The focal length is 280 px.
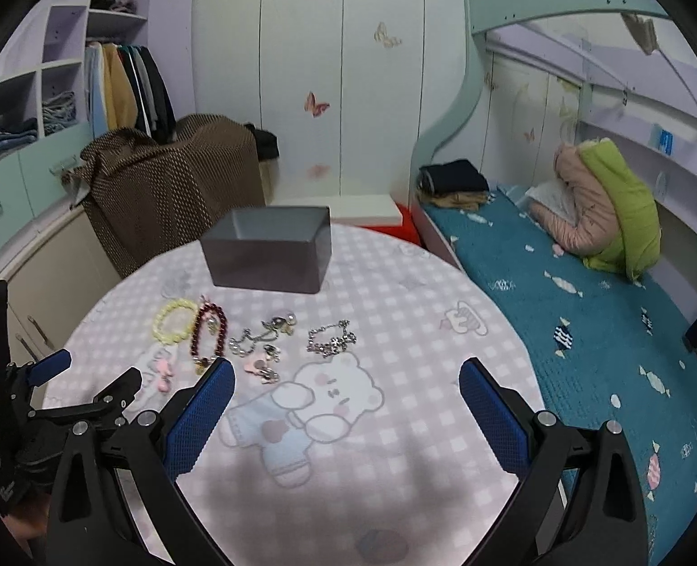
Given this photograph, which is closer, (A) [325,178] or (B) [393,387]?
(B) [393,387]

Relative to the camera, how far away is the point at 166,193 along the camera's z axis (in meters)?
0.625

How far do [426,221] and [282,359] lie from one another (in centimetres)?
110.1

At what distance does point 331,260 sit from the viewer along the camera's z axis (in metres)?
0.369

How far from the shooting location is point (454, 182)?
3.784 ft

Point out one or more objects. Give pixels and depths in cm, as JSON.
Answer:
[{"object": "grey box", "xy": [268, 264], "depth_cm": 29.6}]

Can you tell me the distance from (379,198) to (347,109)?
495 millimetres

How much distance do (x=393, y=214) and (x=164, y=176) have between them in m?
0.949

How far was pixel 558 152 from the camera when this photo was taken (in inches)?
37.64

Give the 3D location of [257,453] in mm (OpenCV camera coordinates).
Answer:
(-67, 125, 170)

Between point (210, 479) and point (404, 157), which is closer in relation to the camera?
point (210, 479)

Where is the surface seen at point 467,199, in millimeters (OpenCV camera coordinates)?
(552, -387, 1168)

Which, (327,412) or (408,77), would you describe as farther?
(408,77)

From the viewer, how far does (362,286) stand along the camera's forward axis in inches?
12.78

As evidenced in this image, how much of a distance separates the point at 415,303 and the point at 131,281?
16.29 inches

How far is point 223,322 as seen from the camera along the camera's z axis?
0.896ft

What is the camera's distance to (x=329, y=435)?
0.605 ft

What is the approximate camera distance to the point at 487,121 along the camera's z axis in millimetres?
1186
